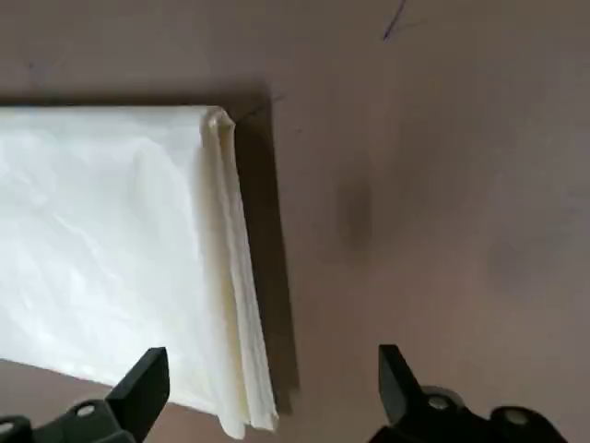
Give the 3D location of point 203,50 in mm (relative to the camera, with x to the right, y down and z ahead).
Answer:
(-43, -80, 164)

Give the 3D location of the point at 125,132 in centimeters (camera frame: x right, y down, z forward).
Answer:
(-8.3, -4.4, 17.3)

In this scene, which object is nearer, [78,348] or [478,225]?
[478,225]

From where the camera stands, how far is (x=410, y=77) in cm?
14.5

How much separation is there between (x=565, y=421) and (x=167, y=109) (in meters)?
0.27

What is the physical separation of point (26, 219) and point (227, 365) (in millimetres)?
169

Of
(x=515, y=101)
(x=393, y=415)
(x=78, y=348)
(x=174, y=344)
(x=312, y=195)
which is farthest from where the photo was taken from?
(x=78, y=348)

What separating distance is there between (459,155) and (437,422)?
10.8 centimetres

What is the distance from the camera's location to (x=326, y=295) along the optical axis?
21.0cm

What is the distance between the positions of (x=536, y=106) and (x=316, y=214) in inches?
4.12

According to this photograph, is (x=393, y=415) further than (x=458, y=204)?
No

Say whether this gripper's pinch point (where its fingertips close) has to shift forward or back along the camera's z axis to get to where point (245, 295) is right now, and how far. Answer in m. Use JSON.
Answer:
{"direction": "forward", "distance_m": 0.051}

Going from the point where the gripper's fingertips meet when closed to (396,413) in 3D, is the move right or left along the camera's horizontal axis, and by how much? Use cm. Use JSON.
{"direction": "right", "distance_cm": 3.9}

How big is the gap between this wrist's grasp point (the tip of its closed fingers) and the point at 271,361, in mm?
107

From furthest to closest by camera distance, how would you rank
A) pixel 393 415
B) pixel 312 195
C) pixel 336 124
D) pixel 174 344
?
pixel 174 344
pixel 312 195
pixel 336 124
pixel 393 415

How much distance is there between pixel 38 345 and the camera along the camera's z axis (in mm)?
314

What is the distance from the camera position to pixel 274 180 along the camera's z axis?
185 mm

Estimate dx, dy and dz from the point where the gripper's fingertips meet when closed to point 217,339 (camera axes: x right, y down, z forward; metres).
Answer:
(-0.040, 0.016, 0.062)

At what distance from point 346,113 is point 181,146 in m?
0.08

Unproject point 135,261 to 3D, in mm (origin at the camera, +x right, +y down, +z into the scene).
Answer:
(-101, 24, 225)

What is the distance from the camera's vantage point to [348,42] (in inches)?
5.72

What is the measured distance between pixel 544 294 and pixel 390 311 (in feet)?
0.25

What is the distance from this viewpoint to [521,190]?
152 mm

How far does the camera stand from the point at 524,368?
0.19 m

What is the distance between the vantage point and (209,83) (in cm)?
17.1

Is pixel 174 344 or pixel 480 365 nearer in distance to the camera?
pixel 480 365

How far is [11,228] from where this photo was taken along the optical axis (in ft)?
0.82
